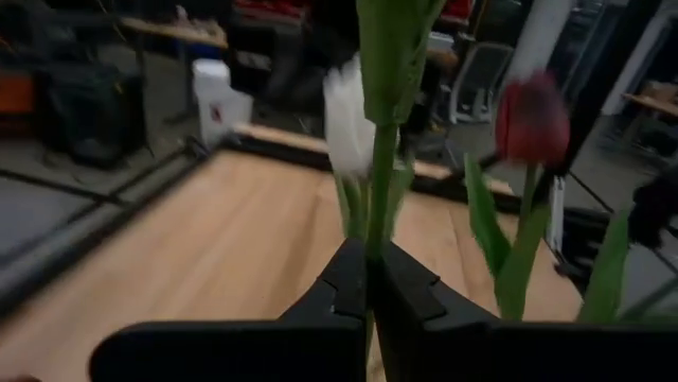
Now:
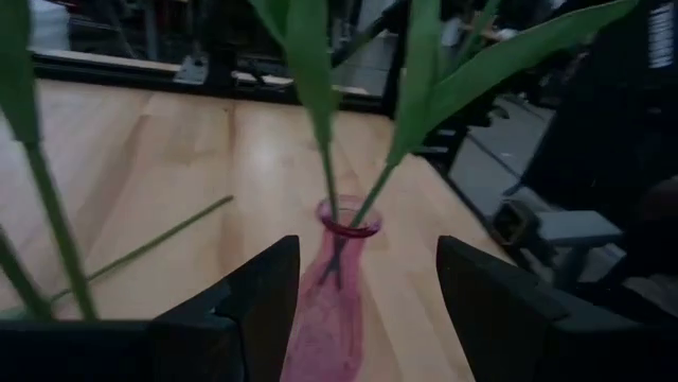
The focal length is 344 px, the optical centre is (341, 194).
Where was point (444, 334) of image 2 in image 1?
out of view
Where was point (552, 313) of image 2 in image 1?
on the gripper
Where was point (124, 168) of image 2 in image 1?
[304, 246]
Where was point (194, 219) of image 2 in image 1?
hidden
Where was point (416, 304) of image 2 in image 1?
out of view
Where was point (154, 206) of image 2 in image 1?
hidden
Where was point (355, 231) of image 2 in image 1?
out of view
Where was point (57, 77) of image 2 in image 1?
[262, 155]
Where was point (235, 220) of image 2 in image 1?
hidden
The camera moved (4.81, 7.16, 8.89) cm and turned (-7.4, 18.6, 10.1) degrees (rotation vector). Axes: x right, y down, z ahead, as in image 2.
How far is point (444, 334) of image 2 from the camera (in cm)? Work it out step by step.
Match in image 1: out of view, so can't triangulate
Depth ~ 31.4 cm
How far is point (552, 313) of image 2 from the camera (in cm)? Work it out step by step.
Match in image 1: it moves with the camera, so can't triangulate
Depth ~ 6.1 cm
